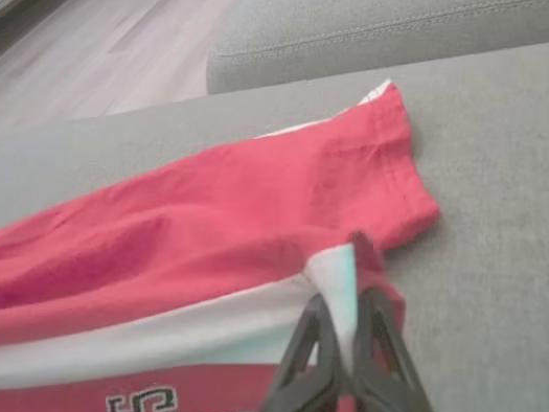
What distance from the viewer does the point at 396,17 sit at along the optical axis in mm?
533

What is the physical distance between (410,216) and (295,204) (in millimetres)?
59

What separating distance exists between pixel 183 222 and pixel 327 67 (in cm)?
35.3

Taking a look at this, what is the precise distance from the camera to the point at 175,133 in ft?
1.398

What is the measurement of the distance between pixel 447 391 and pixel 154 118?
1.207ft

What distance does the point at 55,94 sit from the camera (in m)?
1.822

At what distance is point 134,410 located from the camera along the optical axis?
15.6 centimetres

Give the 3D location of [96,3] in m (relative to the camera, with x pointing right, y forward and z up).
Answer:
(-0.789, 2.534, 0.901)

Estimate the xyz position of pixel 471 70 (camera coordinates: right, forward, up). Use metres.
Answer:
(0.130, 0.338, 0.090)

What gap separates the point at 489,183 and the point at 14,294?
0.823 feet

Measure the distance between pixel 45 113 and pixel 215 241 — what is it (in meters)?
1.643

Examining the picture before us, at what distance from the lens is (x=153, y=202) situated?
32.1cm

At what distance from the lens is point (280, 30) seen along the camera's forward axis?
602 mm

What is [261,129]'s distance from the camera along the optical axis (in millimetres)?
374

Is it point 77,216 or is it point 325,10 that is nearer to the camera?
point 77,216

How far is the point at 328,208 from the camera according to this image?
0.256 meters

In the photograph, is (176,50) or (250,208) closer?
(250,208)

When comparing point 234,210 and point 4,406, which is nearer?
point 4,406

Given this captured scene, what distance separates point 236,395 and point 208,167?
0.195m

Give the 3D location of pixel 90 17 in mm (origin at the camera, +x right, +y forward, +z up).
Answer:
(-776, 2405, 798)

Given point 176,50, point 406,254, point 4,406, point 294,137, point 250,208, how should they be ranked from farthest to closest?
point 176,50
point 294,137
point 250,208
point 406,254
point 4,406

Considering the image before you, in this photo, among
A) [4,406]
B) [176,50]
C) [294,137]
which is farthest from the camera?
[176,50]

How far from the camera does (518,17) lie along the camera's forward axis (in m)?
0.480
